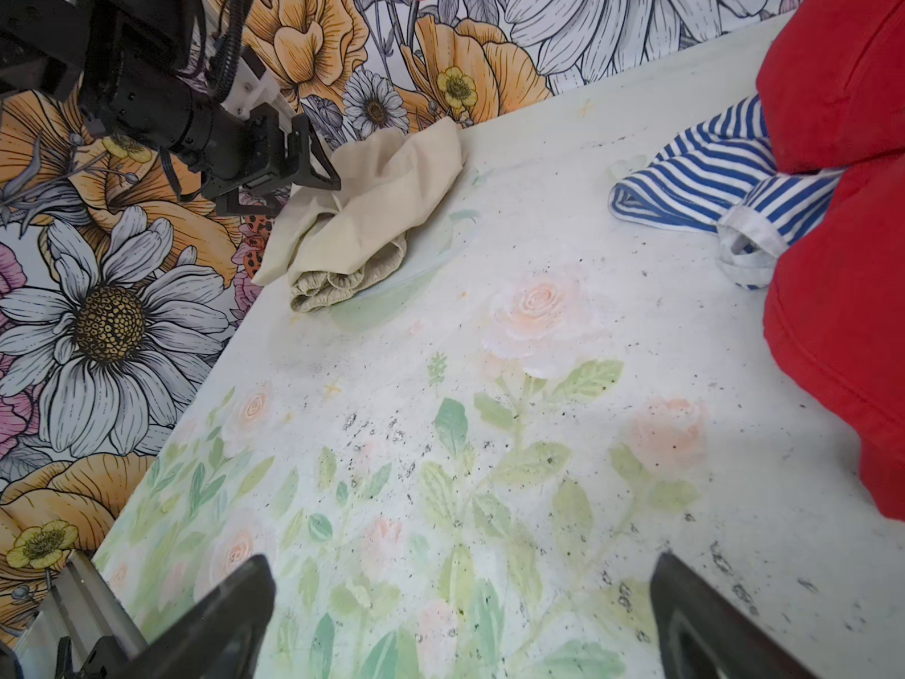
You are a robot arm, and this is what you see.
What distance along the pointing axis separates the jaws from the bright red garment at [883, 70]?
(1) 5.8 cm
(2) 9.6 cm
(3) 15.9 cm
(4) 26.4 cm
(3)
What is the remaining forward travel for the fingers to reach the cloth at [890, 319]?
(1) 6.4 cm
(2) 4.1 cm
(1)
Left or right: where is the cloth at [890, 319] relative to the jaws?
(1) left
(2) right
(2)
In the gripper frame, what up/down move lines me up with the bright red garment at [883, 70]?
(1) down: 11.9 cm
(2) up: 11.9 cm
(2)
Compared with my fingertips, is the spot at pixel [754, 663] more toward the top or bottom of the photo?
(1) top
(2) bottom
(2)
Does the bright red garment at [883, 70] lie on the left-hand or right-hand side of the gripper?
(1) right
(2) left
(1)
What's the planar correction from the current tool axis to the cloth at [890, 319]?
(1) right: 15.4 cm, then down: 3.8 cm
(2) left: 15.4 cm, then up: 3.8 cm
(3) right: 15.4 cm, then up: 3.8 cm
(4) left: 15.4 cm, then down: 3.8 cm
(3)
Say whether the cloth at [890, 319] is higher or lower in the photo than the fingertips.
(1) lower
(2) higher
(2)
